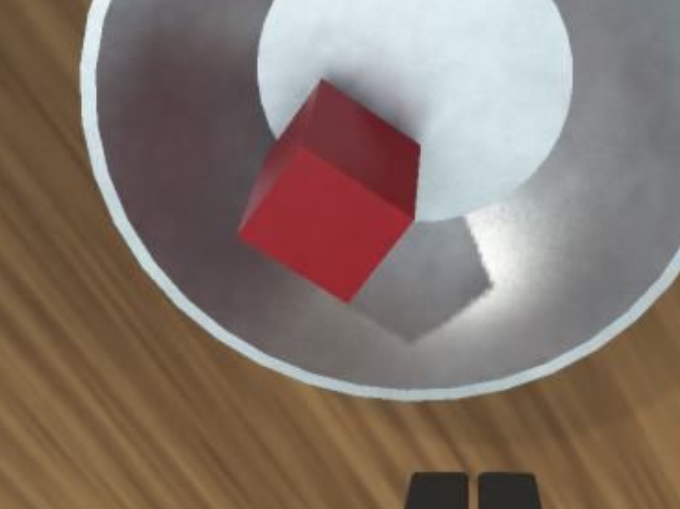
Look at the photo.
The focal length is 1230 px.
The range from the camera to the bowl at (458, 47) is 27.5 centimeters.
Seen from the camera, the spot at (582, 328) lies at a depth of 27.4 centimeters.
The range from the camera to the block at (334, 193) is 24.9 centimeters.
